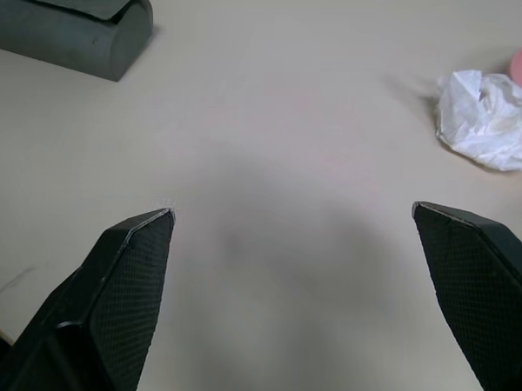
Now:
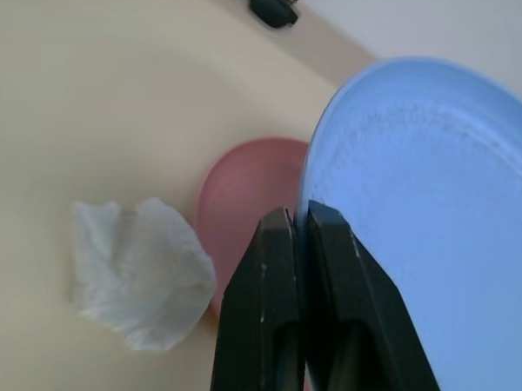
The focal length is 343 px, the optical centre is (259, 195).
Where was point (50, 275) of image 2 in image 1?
[419, 128]
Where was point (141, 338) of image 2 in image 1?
[503, 161]
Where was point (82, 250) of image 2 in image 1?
[448, 105]
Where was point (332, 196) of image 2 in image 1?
out of view
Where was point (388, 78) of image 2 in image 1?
out of view
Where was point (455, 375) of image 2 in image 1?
out of view
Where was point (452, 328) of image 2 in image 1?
out of view
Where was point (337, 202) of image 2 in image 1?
out of view
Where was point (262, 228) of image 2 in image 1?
on the gripper
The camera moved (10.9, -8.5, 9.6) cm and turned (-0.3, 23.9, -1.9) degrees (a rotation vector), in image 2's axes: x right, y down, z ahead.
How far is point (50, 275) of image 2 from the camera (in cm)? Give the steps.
Match in image 1: (419, 128)
Lens distortion: small
With the camera's turn undone = (419, 128) rotated by (0.3, -23.9, 1.9) degrees = (268, 135)
Parallax in x = 268 - 50 = 218 px
Pixels from centre = 268 - 259 = 9 px
Depth = (focal length * move right - pixels from centre * move ahead) / parallax = (343 * 10.9 - 9 * 9.6) / 218 = (3738.7 - 86.4) / 218 = 3652.3 / 218 = 16.8 cm
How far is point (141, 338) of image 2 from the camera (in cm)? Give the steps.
Match in image 1: (503, 161)
Lens distortion: small
With the camera's turn undone = (503, 161) rotated by (0.3, -23.9, 1.9) degrees = (330, 170)
Parallax in x = 330 - 141 = 189 px
Pixels from centre = 330 - 259 = 71 px
Depth = (focal length * move right - pixels from centre * move ahead) / parallax = (343 * 10.9 - 71 * 9.6) / 189 = (3738.7 - 681.6) / 189 = 3057.1 / 189 = 16.2 cm
